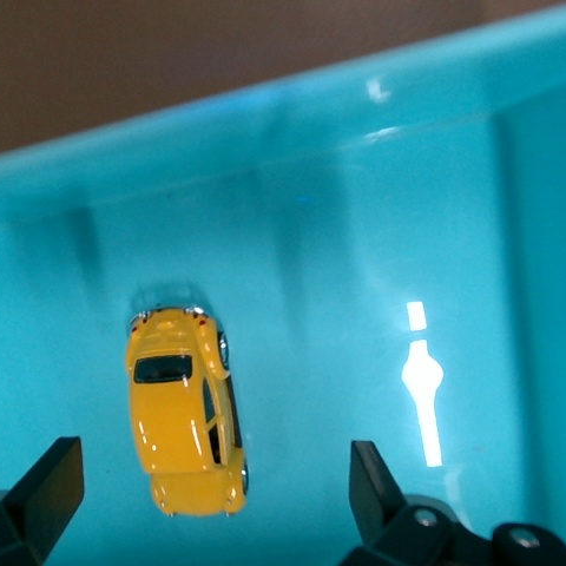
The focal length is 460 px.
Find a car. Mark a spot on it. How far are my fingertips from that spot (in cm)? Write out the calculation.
Where the fingertips would meet: pixel (220, 451), depth: about 16.4 cm
Car: pixel (185, 410), depth: about 19.3 cm
Forward = object depth - fingertip depth = 19.3 - 16.4 = 2.9 cm
Right of the fingertips: about -1.7 cm
Down from the fingertips: about -0.6 cm
Straight-line distance = sqrt(forward^2 + right^2 + down^2) = sqrt(2.9^2 + (-1.7)^2 + (-0.6)^2) = 3.4 cm
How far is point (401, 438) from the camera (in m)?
0.22
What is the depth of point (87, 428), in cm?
24.5
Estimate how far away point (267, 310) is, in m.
0.22
